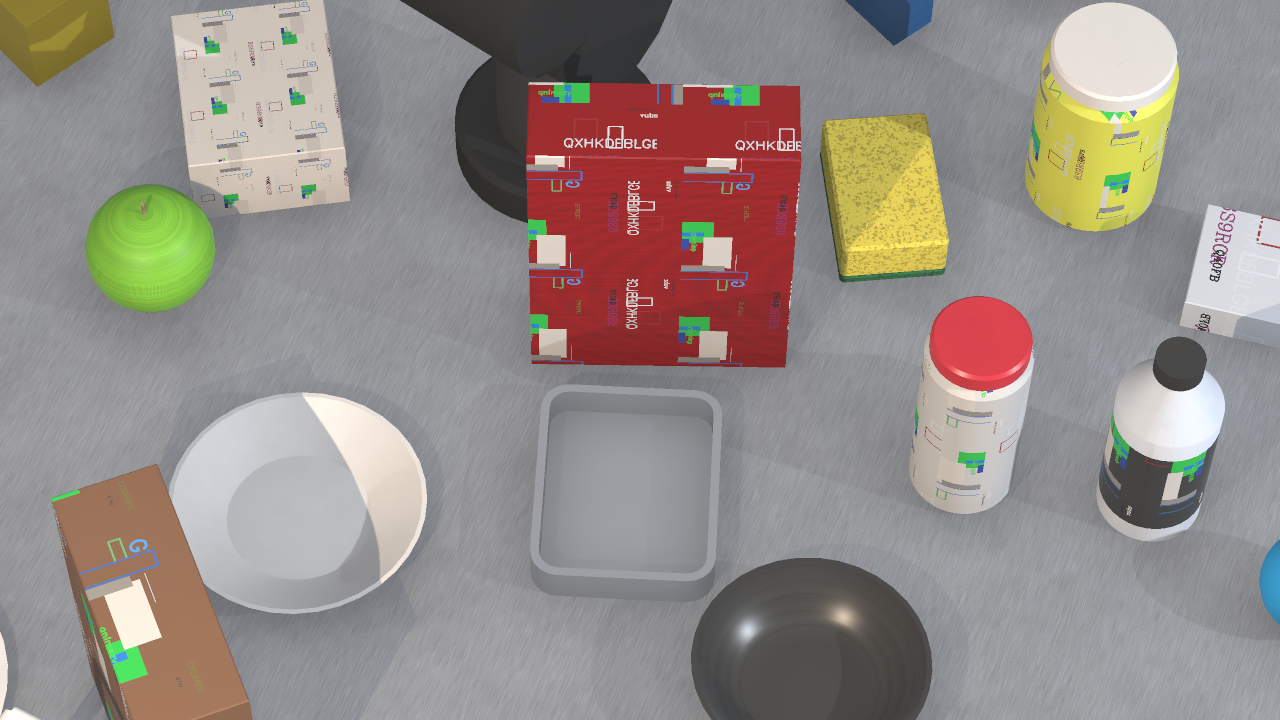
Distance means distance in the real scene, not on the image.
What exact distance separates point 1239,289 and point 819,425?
282 millimetres

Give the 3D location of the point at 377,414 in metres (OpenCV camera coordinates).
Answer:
(-0.163, 0.034, 2.306)

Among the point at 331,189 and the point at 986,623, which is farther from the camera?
the point at 331,189

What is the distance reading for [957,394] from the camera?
7.170 feet

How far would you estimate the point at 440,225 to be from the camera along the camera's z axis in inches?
95.04

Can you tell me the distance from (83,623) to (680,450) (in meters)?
0.398

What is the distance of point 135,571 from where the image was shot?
80.13 inches

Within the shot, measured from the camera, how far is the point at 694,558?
2273mm

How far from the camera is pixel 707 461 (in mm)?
2312

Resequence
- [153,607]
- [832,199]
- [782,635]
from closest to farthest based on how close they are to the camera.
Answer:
[153,607] → [782,635] → [832,199]

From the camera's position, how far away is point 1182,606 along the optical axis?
7.420 ft

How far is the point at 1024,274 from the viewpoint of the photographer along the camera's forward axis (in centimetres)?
239.7

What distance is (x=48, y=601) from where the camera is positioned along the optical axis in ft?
7.401

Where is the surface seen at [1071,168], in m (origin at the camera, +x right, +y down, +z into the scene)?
(0.274, -0.121, 2.362)

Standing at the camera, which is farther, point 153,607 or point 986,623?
point 986,623

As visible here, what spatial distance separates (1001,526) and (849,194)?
9.64 inches

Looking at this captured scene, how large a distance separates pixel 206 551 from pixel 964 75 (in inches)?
24.12
